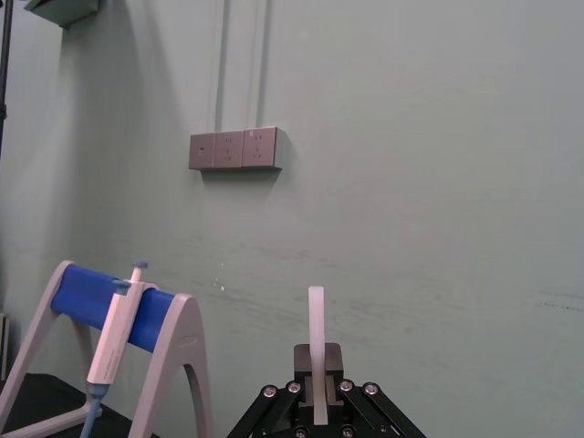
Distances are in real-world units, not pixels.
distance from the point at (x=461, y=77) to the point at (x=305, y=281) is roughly 483 mm
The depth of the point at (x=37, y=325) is 532 mm.
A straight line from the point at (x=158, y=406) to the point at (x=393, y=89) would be 637 mm long.
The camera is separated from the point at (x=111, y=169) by 1131 mm.
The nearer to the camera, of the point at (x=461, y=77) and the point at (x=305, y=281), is the point at (x=461, y=77).
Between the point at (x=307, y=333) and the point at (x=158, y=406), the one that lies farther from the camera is the point at (x=307, y=333).
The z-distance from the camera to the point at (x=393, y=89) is 680 mm.
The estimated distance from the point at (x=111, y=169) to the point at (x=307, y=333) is 823 mm.
